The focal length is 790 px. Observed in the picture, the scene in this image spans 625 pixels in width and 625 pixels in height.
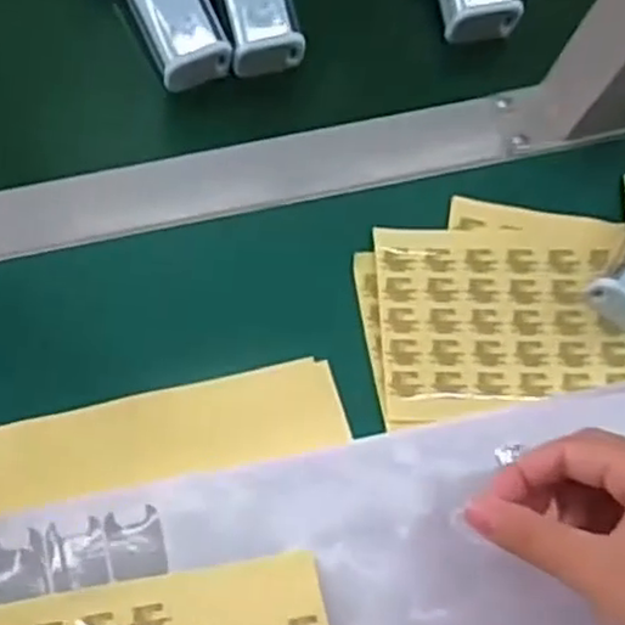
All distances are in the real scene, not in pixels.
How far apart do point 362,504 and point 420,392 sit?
7.0 cm

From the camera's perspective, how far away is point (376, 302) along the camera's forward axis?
42.8 cm

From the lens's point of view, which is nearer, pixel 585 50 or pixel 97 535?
pixel 97 535

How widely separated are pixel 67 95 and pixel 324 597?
552 millimetres

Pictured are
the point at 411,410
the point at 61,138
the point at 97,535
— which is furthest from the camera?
the point at 61,138

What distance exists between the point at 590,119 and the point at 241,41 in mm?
191

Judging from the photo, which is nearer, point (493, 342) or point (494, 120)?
point (493, 342)

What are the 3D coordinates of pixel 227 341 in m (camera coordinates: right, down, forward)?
(-0.050, 0.017, 0.465)

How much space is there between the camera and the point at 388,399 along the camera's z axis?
411 mm

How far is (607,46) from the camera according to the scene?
0.43m

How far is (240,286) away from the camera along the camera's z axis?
0.46 meters

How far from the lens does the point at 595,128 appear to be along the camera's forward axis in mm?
469

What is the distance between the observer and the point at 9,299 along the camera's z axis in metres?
0.42

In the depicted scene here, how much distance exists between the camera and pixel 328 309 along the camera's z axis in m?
0.46

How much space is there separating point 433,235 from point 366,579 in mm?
186

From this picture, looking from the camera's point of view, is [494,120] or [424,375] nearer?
[424,375]

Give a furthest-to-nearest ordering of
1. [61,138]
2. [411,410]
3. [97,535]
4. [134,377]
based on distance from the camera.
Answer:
[61,138] > [134,377] > [411,410] > [97,535]

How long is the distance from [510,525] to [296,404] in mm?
124

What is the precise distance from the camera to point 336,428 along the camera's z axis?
0.41 m

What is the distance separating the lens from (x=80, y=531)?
33.7cm

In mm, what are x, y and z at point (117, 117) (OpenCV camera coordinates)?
(-186, -184, 752)

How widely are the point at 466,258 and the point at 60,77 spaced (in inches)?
18.01

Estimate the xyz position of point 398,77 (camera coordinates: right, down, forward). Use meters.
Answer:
(0.070, -0.203, 0.738)
